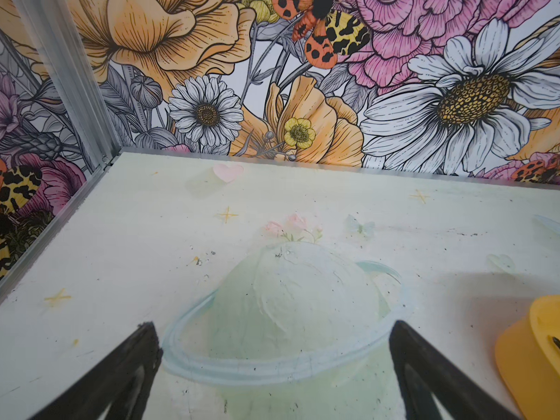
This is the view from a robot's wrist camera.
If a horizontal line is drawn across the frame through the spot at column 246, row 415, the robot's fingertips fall above it.
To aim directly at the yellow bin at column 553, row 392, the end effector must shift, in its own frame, down.
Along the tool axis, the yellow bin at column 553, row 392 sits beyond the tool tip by 0.035m.
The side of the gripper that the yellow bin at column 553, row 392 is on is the right.
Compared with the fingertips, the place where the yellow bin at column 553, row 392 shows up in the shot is lower.
